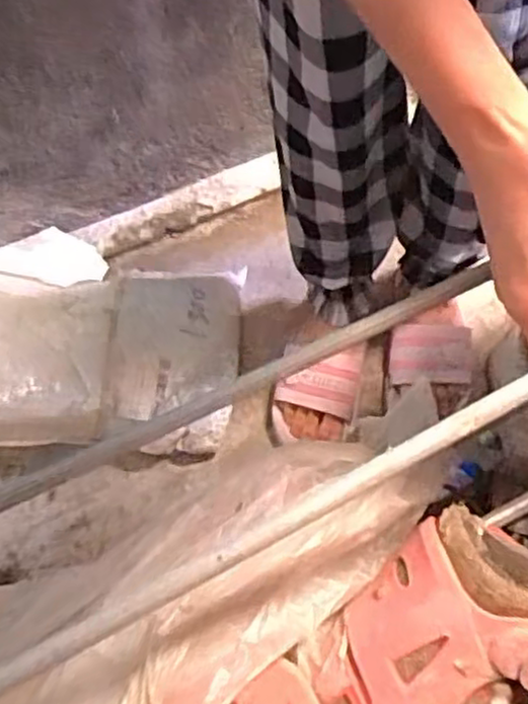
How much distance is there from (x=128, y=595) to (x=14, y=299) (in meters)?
0.588

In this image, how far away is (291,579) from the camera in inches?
15.35

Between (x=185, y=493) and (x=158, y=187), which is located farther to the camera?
(x=158, y=187)

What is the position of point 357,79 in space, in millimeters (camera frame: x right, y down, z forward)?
(74, -215, 558)

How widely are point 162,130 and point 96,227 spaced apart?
0.597 feet

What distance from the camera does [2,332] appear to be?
85.1 cm

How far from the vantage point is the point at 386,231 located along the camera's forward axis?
76.4 cm

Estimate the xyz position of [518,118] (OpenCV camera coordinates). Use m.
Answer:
(0.100, -0.092, 0.275)

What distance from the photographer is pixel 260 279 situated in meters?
0.968

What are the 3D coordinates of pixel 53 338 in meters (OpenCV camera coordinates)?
(-0.232, -0.018, 0.849)

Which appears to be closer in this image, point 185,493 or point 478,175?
point 478,175

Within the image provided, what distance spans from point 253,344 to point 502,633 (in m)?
0.602

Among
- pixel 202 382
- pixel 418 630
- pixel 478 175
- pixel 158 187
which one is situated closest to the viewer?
pixel 478 175

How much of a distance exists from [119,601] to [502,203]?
0.271 m

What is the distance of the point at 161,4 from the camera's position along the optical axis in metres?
0.780

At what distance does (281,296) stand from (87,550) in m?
0.374

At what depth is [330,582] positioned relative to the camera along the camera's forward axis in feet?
1.291

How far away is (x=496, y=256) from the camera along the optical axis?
0.985 ft

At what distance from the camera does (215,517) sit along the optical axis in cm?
41.3

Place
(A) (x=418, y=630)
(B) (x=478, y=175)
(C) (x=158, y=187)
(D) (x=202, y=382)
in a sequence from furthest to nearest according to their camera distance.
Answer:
1. (C) (x=158, y=187)
2. (D) (x=202, y=382)
3. (A) (x=418, y=630)
4. (B) (x=478, y=175)

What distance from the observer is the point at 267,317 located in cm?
94.4

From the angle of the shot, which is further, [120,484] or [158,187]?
[158,187]

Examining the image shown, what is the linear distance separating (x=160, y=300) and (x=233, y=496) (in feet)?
1.639
